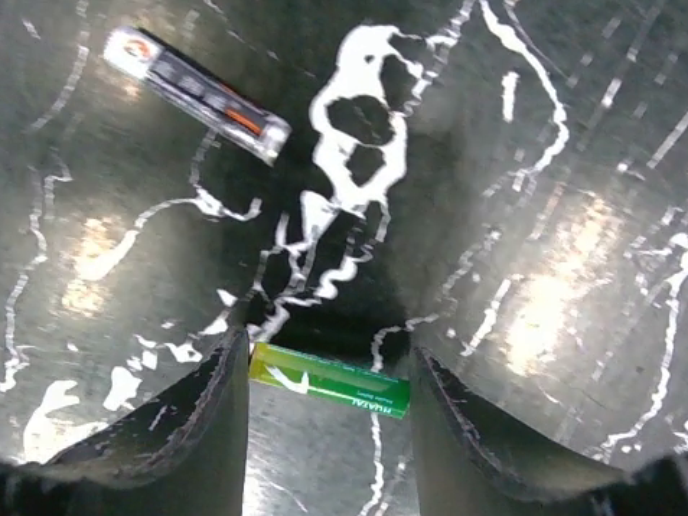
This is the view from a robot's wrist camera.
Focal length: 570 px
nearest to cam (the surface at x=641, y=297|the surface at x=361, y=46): surface at x=361, y=46
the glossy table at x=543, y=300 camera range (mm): 153
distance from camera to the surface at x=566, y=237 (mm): 148
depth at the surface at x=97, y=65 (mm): 133
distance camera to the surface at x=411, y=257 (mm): 148
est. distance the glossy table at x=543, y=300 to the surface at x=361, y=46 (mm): 81
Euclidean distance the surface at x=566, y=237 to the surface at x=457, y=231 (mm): 29
